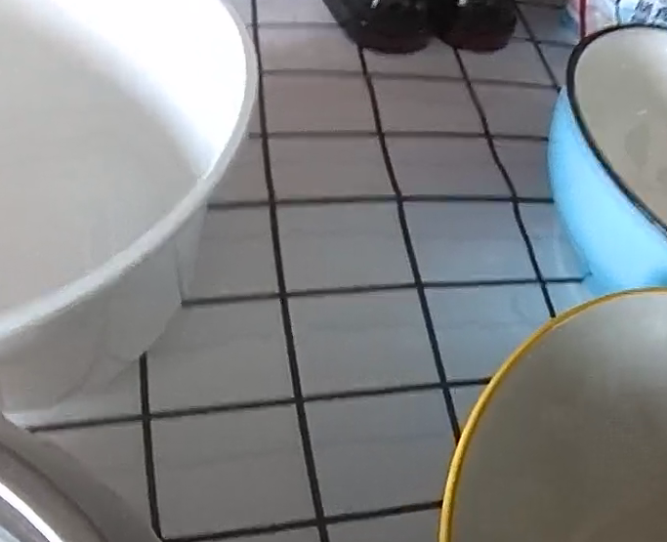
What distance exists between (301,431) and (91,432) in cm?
6.5

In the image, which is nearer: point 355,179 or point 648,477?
point 648,477

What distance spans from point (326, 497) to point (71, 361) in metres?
0.084

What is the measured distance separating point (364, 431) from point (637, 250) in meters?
0.098

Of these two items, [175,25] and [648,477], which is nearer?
[648,477]

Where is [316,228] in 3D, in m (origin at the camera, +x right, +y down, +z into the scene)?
(-0.006, -0.016, 0.267)

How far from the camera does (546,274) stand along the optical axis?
270mm

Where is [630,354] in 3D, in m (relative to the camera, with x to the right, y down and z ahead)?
(0.072, 0.019, 0.168)

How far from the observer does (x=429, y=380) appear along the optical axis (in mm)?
236

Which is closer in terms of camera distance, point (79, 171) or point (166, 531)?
point (166, 531)

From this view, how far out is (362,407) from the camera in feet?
0.746

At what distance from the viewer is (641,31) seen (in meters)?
0.251

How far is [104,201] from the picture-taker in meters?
0.259

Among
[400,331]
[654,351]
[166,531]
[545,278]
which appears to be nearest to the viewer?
[654,351]

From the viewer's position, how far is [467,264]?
26.7 centimetres

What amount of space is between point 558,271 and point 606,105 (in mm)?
67

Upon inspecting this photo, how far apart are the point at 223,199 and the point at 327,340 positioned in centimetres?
7.0

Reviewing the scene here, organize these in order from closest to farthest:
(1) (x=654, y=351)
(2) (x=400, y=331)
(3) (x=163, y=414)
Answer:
(1) (x=654, y=351), (3) (x=163, y=414), (2) (x=400, y=331)

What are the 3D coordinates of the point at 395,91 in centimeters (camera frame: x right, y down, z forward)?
(2.5, -8.0, 32.0)

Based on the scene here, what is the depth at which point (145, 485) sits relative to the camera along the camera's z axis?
0.668 feet

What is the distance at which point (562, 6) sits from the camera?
1.298ft

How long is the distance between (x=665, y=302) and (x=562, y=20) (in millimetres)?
269

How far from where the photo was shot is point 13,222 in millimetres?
250
